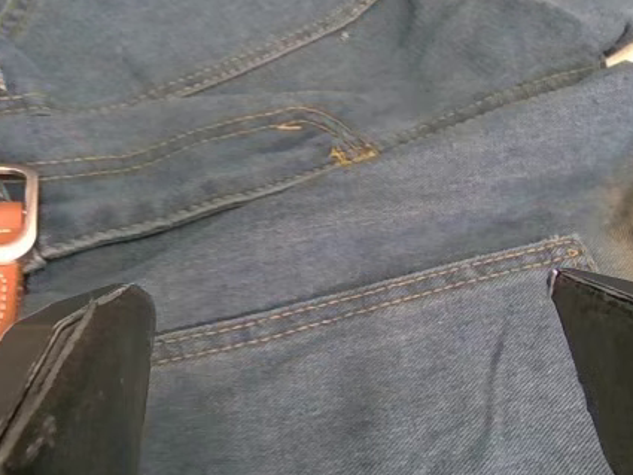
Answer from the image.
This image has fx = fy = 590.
[INFO] nearer to lens (the point at x=75, y=66 / the point at x=373, y=249): the point at x=373, y=249
[INFO] sensor-to-point at x=592, y=243 distance: 22.5 cm
[INFO] the point at x=78, y=346 z-depth: 7.0 cm
[INFO] line length the point at x=78, y=346 to the point at x=75, y=66: 21.1 cm
[INFO] sensor-to-point at x=337, y=161 distance: 23.0 cm
[INFO] the point at x=256, y=255/the point at x=358, y=96 closer to camera: the point at x=256, y=255
[INFO] real distance the point at x=256, y=255 to the point at x=592, y=243: 12.9 cm
